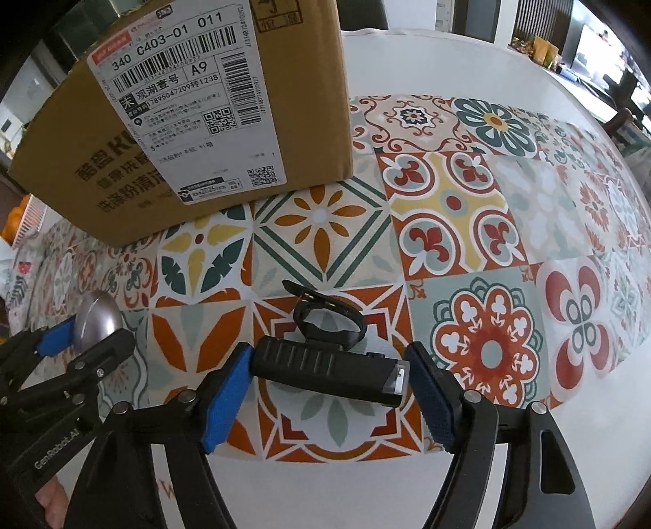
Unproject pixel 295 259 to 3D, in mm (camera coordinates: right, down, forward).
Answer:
(-21, -13, 154)

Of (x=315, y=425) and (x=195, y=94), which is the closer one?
(x=195, y=94)

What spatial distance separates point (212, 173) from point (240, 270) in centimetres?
6.5

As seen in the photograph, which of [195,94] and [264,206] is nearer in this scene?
[195,94]

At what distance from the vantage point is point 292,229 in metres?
0.161

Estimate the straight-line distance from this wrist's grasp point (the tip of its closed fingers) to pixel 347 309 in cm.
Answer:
2.3

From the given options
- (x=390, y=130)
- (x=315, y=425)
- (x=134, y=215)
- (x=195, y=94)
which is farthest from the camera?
(x=390, y=130)

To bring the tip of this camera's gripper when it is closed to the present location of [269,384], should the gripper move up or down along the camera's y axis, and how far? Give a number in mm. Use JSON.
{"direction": "down", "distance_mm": 23}

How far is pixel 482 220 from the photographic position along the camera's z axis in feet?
0.477

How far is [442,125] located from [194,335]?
26.2cm

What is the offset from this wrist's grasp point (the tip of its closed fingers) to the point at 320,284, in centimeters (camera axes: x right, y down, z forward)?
(-0.6, -3.4, 1.7)

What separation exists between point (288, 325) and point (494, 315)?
4.86 inches

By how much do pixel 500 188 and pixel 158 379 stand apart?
29.3 cm

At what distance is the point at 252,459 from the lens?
0.118 m

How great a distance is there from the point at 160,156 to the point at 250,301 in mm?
105

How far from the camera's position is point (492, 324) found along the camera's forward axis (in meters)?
0.125

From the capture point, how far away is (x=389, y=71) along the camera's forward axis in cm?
21.9

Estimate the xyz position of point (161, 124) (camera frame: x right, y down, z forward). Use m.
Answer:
(-0.084, -0.078, 0.086)

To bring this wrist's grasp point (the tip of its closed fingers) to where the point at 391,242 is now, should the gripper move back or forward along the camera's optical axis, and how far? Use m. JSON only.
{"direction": "forward", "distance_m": 0.020}

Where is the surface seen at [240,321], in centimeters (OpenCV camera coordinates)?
(-5.4, 2.5, 14.6)

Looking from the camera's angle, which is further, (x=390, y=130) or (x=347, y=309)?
(x=390, y=130)

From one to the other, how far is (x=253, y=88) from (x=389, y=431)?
7.21 inches

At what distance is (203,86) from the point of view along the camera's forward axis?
0.248 feet

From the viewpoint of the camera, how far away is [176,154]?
4.27 inches

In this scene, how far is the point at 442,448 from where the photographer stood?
107 millimetres

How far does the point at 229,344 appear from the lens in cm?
14.3

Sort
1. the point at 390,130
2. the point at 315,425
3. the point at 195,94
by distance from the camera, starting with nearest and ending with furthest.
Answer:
the point at 195,94
the point at 315,425
the point at 390,130
